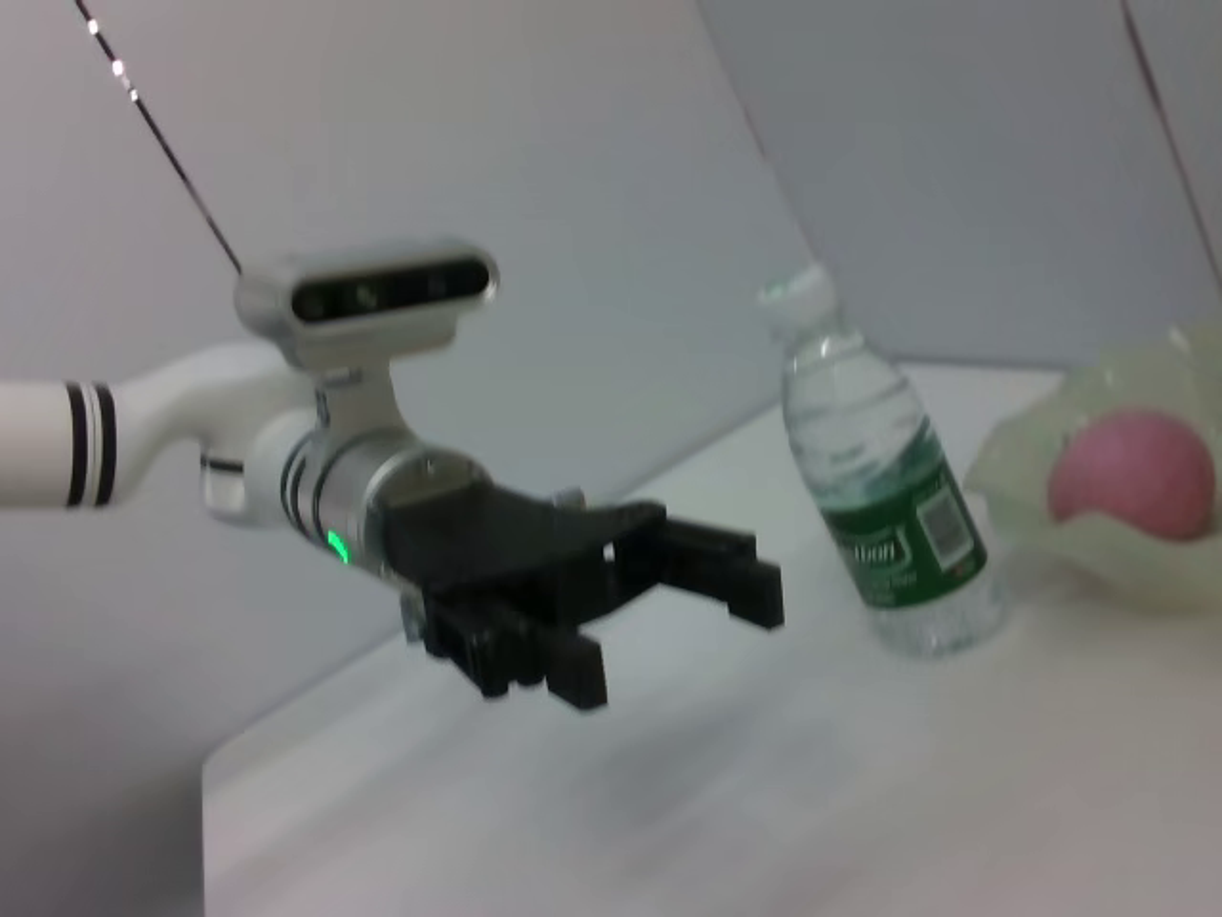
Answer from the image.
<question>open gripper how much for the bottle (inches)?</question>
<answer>2.3 inches</answer>
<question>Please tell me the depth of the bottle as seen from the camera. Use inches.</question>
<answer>18.8 inches</answer>
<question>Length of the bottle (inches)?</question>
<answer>7.0 inches</answer>
